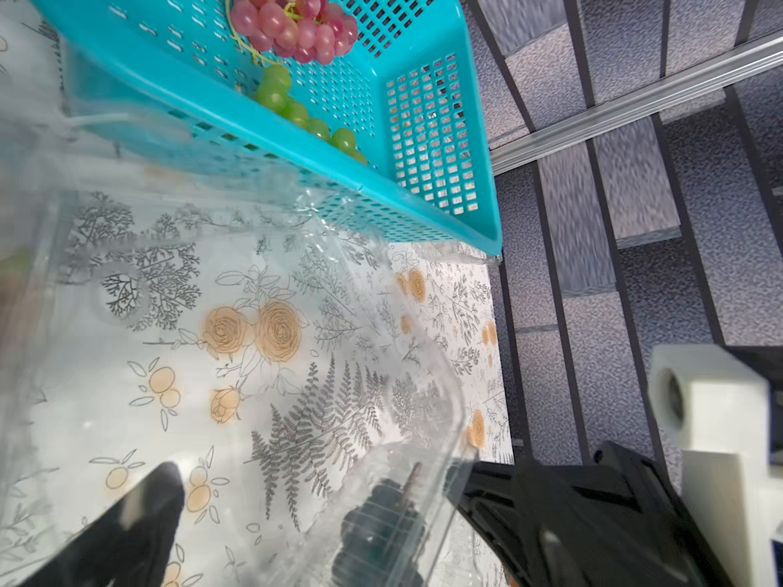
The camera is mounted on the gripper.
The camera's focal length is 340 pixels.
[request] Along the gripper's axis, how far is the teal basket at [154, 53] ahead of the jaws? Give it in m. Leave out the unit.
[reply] 0.042
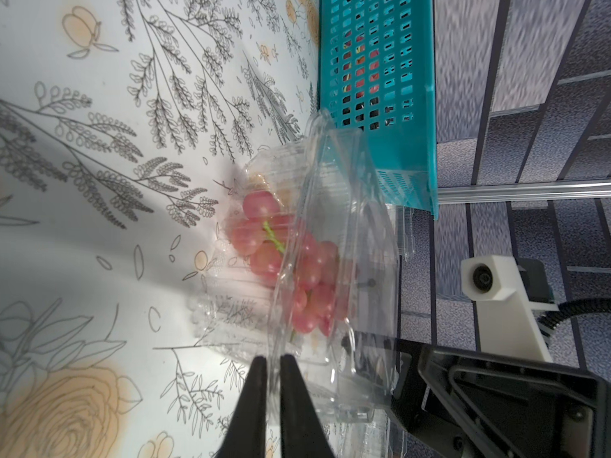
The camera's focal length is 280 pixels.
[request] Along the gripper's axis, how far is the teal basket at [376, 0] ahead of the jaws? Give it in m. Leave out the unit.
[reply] 0.244
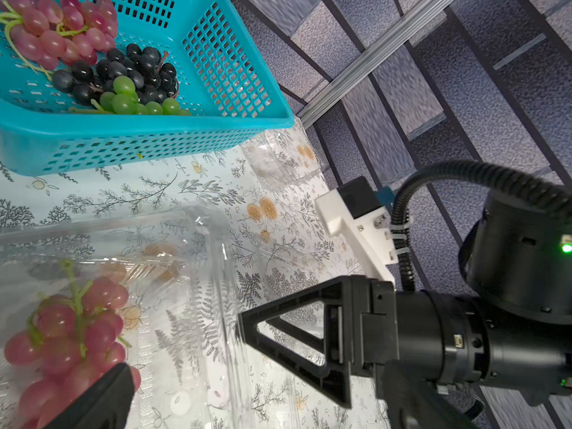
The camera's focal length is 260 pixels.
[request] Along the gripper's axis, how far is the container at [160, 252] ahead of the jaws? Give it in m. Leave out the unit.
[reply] 0.161
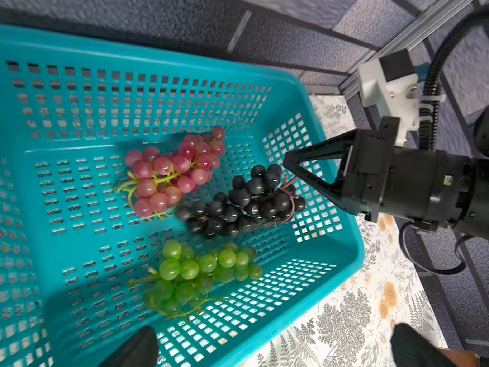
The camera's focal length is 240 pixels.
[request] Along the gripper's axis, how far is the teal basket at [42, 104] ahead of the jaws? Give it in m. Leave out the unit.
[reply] 0.151
